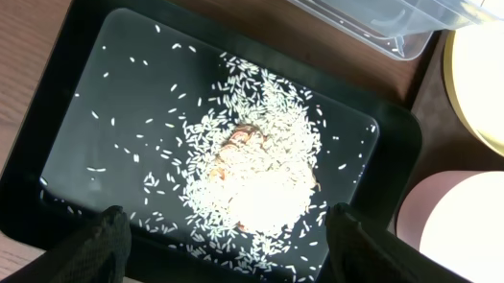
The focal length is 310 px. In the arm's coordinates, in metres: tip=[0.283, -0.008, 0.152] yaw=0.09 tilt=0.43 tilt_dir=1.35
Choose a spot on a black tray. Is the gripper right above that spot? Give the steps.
Black tray: at (114, 14)
Spot straight below the gripper: (195, 143)
Offset right in the picture: about -0.063 m
Offset up in the picture: about 0.100 m
Picture right, in the arm's axes = (cos(yaw), sin(yaw)) = (cos(0.09), sin(0.09)) = (0.996, 0.090)
Picture up, in the arm's axes = (-sin(yaw), cos(yaw)) = (-0.090, 0.996)
Move = offset right * picture right + offset up * picture up = -0.063 * (0.996, 0.090) + 0.100 * (-0.090, 0.996) = (-0.072, 0.094) m
Goal = tip + move = (0.283, -0.008) + (-0.072, 0.094) = (0.211, 0.086) m
Length of the move = sqrt((-0.072)^2 + 0.094^2) = 0.118 m
Lined up (within 0.02 m)? 0.118 >= 0.02, so no
